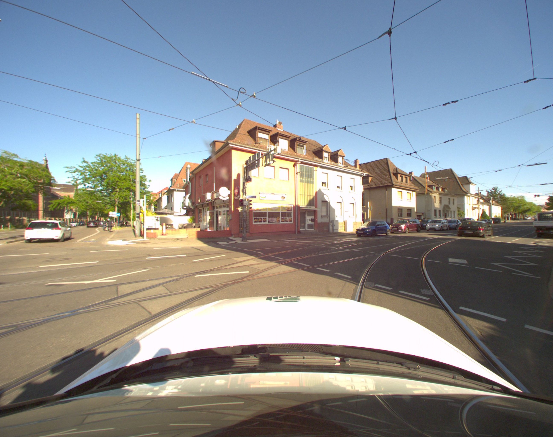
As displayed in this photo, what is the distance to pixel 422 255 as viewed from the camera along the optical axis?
8457 millimetres

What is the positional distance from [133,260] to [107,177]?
43.7m

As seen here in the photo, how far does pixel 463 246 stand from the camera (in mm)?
11109

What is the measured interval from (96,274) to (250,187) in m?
13.0

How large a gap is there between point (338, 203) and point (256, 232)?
12194mm

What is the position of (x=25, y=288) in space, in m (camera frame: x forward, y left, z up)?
(4.79, 5.90, -1.62)

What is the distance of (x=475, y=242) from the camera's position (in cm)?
1320

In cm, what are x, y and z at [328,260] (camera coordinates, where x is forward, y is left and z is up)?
(768, -180, -157)

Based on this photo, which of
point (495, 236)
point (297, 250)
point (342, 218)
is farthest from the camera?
point (342, 218)

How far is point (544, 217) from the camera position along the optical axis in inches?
752

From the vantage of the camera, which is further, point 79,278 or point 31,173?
point 31,173

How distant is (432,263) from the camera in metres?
6.94

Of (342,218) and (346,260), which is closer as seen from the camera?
(346,260)

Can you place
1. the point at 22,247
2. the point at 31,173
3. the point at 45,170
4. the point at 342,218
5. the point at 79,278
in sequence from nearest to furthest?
the point at 79,278 < the point at 22,247 < the point at 342,218 < the point at 31,173 < the point at 45,170

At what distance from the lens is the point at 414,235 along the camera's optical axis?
60.8 ft

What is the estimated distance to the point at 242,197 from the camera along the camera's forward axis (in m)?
17.5

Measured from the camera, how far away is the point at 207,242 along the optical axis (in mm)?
14711

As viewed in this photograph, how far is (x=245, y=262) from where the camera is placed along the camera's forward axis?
737 centimetres

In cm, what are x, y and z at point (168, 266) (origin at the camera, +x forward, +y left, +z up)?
(692, 376, -162)

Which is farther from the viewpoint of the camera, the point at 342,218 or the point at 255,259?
the point at 342,218

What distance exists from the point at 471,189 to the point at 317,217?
64370mm

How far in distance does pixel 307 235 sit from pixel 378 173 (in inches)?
964

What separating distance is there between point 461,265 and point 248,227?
1424 centimetres
